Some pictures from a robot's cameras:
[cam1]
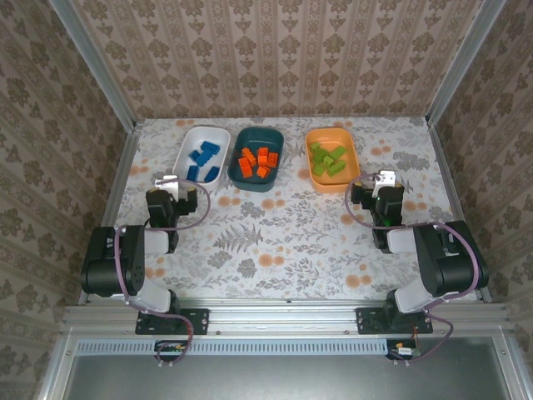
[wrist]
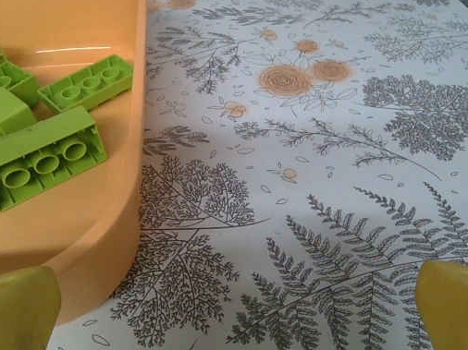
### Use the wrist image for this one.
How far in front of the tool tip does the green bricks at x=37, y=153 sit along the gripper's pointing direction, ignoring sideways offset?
0.102 m

